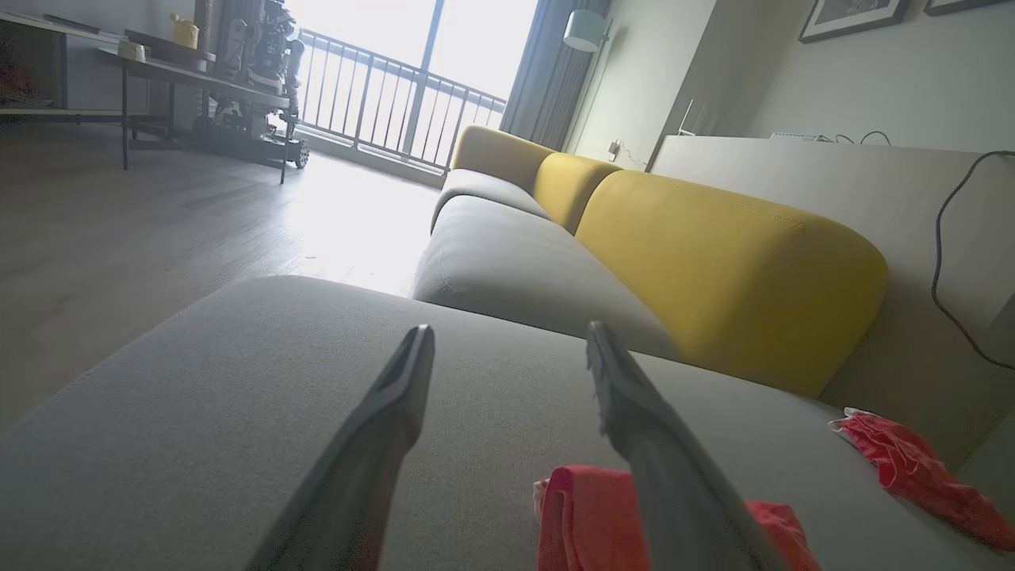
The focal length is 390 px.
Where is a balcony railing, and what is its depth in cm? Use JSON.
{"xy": [375, 101], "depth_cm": 336.1}
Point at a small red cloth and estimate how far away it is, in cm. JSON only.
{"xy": [590, 534], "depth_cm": 21.5}
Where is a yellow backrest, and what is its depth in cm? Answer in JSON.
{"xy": [756, 276], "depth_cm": 75.1}
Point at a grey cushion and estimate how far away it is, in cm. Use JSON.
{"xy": [509, 268], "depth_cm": 83.9}
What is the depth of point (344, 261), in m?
1.439
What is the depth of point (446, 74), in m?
3.369
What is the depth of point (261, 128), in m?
2.410
